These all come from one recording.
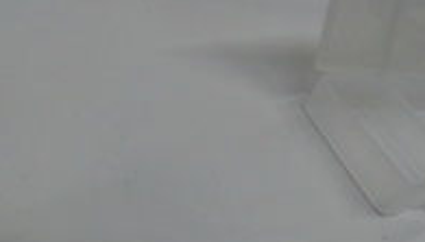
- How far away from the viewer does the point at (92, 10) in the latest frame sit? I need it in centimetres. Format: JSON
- {"answer_cm": 26.9}
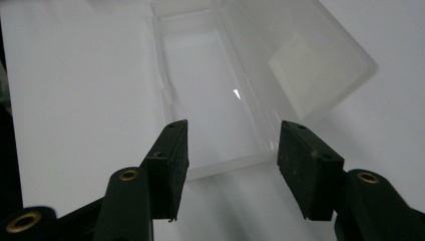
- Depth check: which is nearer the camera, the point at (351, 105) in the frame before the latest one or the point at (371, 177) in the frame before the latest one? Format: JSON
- {"answer": "point at (371, 177) in the frame before the latest one"}
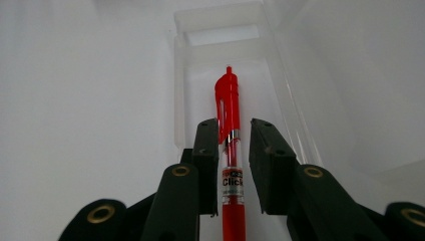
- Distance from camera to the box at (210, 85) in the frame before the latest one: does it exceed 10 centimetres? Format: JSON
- {"answer": true}
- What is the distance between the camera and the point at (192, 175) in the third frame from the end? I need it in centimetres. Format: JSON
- {"answer_cm": 19.2}
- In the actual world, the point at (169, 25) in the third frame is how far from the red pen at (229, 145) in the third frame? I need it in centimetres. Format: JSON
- {"answer_cm": 14.3}
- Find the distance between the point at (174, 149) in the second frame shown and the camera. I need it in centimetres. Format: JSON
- {"answer_cm": 7.8}
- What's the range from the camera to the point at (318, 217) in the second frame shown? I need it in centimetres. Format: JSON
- {"answer_cm": 7.5}
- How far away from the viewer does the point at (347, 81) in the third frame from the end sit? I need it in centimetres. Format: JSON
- {"answer_cm": 26.6}
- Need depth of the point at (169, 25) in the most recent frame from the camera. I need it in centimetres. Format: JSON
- {"answer_cm": 20.0}
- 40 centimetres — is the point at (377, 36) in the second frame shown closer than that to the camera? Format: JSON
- {"answer": true}
